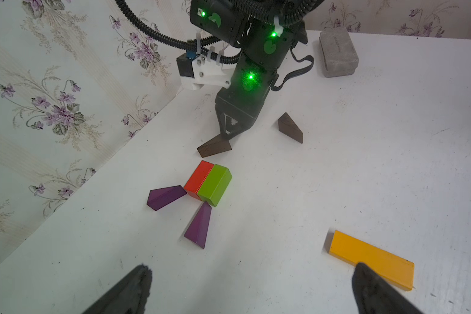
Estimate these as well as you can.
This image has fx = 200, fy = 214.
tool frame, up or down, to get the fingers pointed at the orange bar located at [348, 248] It's down in the gripper's frame.
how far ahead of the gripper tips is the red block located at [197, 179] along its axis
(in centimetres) 24 cm or so.
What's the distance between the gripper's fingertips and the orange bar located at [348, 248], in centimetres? Approximately 22 cm.
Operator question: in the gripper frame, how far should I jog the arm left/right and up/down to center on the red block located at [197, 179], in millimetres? It's 94 mm left and 104 mm down.
